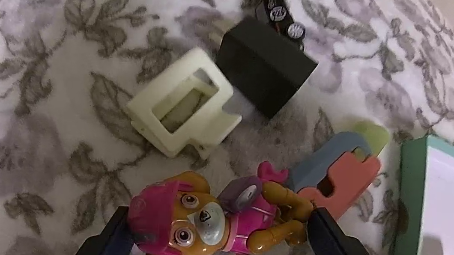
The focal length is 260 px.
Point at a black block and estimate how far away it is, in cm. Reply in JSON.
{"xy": [267, 68], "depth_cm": 13.2}
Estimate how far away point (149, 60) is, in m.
0.159
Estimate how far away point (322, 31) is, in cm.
19.7
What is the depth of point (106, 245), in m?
0.080
